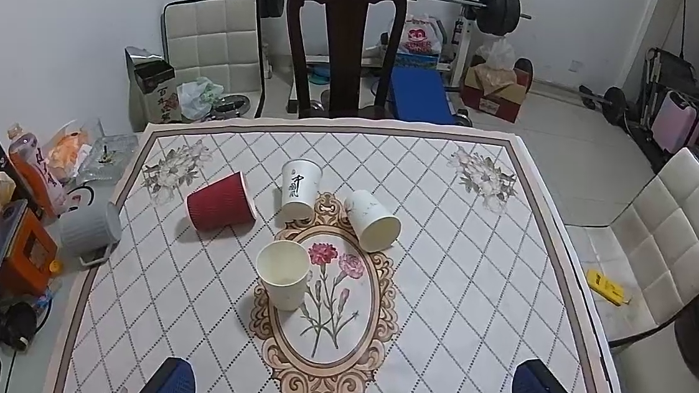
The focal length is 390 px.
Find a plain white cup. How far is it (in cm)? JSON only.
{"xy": [281, 263], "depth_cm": 51.2}
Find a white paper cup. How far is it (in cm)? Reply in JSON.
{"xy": [378, 229], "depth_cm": 59.3}
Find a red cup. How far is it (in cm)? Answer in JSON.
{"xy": [222, 203], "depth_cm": 58.9}
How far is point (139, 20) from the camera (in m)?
1.036
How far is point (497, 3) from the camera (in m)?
1.673
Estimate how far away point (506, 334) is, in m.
0.550
